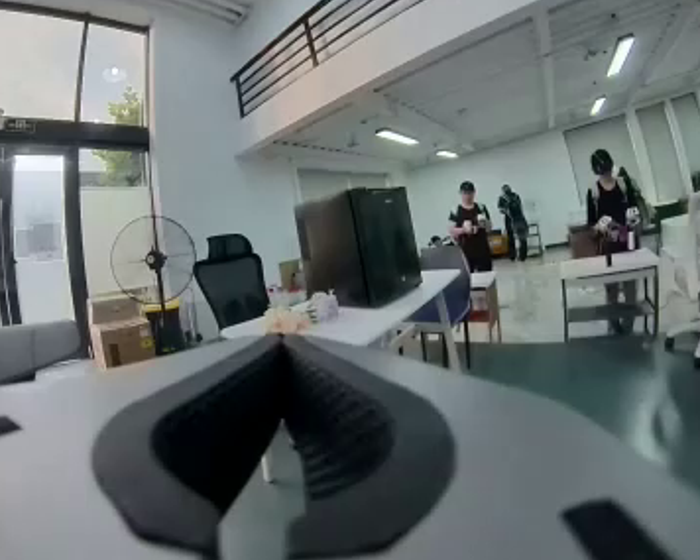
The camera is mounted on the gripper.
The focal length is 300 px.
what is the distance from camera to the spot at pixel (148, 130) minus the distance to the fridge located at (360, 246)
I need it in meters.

1.68 m.

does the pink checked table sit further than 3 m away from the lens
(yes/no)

I can't see the pink checked table here.

